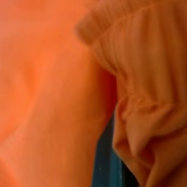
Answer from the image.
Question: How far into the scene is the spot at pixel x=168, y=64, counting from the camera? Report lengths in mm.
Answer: About 69 mm.

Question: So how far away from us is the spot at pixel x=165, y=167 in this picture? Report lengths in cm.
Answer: Roughly 6.3 cm.

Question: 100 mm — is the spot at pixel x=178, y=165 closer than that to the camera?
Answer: yep

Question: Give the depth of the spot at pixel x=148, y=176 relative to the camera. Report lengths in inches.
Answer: Approximately 2.5 in.

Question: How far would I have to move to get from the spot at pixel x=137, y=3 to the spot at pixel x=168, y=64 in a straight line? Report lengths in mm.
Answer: It's about 26 mm.

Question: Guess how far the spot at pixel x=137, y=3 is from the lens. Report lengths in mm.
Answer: Approximately 73 mm.

